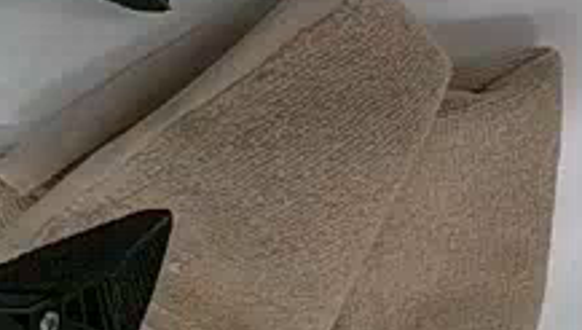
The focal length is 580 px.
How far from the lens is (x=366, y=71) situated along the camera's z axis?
209mm

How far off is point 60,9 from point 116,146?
0.051 meters

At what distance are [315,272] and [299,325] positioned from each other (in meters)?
0.030

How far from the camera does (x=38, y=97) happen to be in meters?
0.227

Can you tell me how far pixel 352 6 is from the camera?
0.197m

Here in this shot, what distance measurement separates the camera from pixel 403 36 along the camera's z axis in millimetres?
204

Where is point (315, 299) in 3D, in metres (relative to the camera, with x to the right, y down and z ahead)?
(0.011, 0.056, 0.253)

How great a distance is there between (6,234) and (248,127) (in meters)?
0.105

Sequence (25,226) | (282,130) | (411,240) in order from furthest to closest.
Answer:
1. (411,240)
2. (25,226)
3. (282,130)

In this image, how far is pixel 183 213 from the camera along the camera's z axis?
23.8 cm

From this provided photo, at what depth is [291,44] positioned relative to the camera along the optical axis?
202 mm

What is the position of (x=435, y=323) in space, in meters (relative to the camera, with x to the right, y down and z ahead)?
(0.073, 0.080, 0.294)

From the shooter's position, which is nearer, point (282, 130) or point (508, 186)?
point (282, 130)

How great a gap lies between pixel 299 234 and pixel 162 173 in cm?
5.8

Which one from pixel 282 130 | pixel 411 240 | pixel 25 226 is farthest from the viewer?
pixel 411 240

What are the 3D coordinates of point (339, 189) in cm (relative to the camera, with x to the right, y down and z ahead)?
(2.0, 0.9, 22.9)

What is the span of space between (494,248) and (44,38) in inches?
8.32

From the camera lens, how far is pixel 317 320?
0.260m

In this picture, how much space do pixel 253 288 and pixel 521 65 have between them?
148 millimetres

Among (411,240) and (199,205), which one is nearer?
(199,205)

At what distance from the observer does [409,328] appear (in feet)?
0.968

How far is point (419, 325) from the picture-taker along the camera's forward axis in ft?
0.966

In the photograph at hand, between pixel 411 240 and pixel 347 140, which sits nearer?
pixel 347 140
